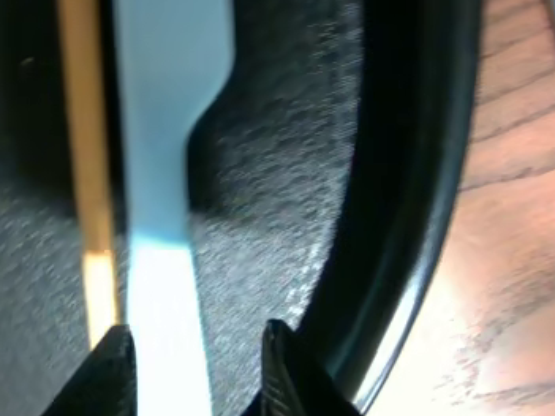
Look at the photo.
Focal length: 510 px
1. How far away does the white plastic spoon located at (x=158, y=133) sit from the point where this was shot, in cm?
It's roughly 11 centimetres from the lens.
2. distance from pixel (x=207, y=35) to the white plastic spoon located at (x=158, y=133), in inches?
1 inch or so.
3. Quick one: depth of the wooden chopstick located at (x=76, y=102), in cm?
Close to 10 centimetres.
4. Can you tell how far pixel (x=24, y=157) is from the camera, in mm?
Around 111 millimetres.
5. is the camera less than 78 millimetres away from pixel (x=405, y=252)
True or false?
false
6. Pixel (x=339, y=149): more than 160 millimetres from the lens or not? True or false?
false
